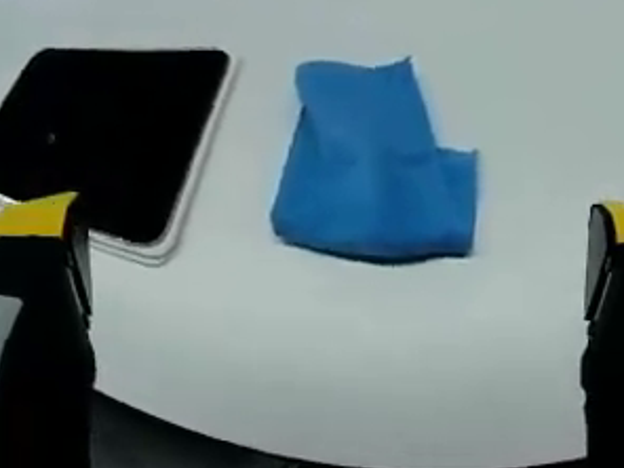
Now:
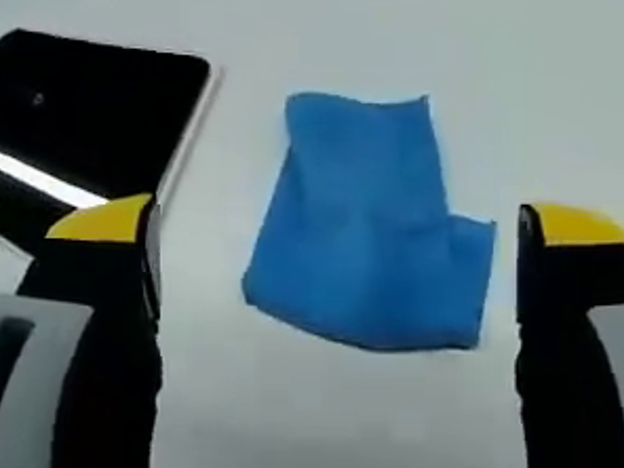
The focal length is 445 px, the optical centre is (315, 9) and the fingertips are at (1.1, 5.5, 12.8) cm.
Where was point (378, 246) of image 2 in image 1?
[381, 178]
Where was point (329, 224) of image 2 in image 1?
[340, 165]
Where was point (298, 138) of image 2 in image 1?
[309, 98]
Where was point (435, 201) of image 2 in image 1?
[424, 138]
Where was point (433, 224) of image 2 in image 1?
[425, 156]
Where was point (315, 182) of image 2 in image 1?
[326, 131]
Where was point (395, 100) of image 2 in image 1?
[386, 63]
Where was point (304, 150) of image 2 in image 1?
[315, 107]
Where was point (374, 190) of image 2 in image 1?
[374, 134]
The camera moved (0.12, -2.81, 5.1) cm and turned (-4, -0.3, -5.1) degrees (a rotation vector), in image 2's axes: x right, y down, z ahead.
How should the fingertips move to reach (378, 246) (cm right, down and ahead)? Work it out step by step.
Same point in image 1: (381, 178)
Lens distortion: too large to triangulate
Depth by eye ≈ 16.8 cm
Right of the camera ≈ 2.7 cm
Down from the camera ≈ 10.0 cm
From the fingertips = (right, down, depth) − fingertips = (2.7, 10.0, 16.8) − (1.1, 5.5, 12.8) = (1.6, 4.5, 4.0) cm
Between the fingers? no
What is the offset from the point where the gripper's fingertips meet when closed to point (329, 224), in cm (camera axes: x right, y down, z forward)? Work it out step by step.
Same point in image 1: (340, 165)
Lens distortion: too large to triangulate
Depth by eye ≈ 17.8 cm
Right of the camera ≈ 0.6 cm
Down from the camera ≈ 9.4 cm
From the fingertips = (right, down, depth) − fingertips = (0.6, 9.4, 17.8) − (1.1, 5.5, 12.8) = (-0.5, 3.9, 5.0) cm
Between the fingers? no
